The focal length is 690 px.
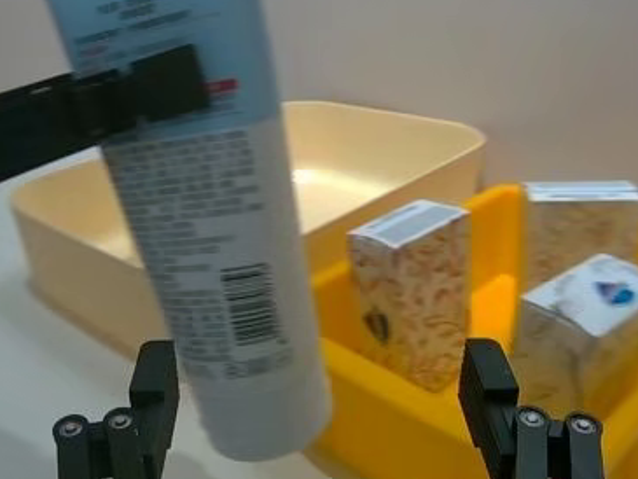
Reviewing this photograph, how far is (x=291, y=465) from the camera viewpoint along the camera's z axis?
35.3cm

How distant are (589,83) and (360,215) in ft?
0.682

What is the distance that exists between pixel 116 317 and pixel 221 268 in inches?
10.21

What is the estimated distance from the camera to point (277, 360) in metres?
0.222

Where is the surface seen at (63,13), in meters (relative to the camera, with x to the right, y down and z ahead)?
(-0.074, -0.066, 0.194)

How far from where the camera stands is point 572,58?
20.32 inches

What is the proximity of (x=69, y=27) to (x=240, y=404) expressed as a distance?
0.424 feet

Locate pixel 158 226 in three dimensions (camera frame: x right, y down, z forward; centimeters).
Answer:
(-4.9, -0.4, 20.8)

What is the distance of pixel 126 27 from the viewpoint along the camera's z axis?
18.9 centimetres

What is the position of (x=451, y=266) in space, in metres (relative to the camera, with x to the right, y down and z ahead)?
(0.071, 0.014, 0.375)

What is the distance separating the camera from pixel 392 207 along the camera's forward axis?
478mm

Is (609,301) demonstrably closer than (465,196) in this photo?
Yes

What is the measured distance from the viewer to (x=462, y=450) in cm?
26.3

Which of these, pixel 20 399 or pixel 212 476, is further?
pixel 20 399

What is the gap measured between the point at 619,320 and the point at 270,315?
0.480ft

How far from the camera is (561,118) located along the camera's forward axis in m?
0.540

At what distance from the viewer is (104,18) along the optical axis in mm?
190

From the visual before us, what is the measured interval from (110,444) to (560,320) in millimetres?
193

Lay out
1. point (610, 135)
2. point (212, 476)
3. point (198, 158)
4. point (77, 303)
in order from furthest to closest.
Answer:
1. point (610, 135)
2. point (77, 303)
3. point (212, 476)
4. point (198, 158)

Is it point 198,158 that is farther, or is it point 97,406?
point 97,406

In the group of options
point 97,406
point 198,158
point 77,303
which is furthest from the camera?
point 77,303

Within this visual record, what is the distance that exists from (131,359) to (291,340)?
25.0cm

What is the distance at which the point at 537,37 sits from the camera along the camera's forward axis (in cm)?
53.0
